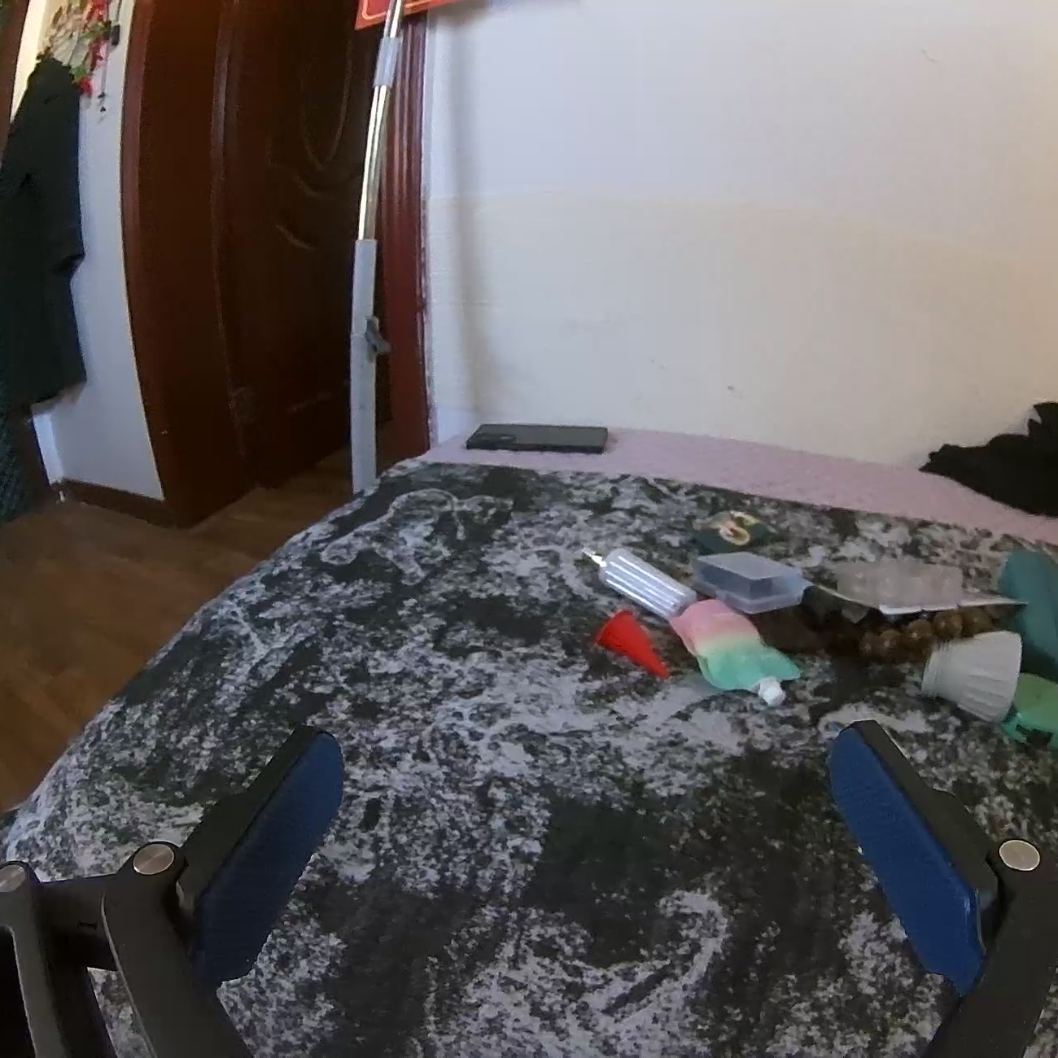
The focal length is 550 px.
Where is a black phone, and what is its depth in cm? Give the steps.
Pixel: (538, 438)
Endpoints: (469, 436), (607, 440)
Span in pixels = sqrt((607 - 469)^2 + (440 - 436)^2) = 138 px
Actual span ≈ 18.0 cm
Depth = focal length * actual span / span in pixels = 550 * 18.0 / 138 = 71.7 cm
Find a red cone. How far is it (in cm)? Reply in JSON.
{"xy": [629, 644], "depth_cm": 34.9}
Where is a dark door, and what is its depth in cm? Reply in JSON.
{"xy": [265, 245], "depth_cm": 124.8}
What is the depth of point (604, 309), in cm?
79.3
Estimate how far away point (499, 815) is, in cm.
24.7
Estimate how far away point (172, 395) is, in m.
1.24
